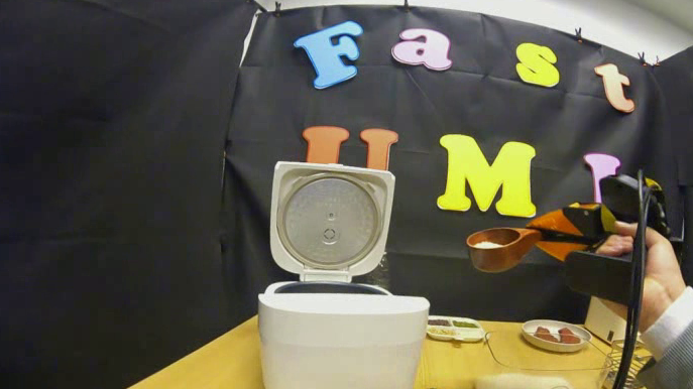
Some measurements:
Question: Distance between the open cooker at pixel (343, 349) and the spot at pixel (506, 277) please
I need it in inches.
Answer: 30.5

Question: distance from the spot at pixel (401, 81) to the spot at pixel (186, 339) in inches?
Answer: 48.9

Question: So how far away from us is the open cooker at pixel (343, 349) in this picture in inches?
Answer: 13.4

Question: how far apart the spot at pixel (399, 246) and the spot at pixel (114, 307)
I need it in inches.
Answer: 35.0

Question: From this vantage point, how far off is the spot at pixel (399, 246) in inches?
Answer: 39.0

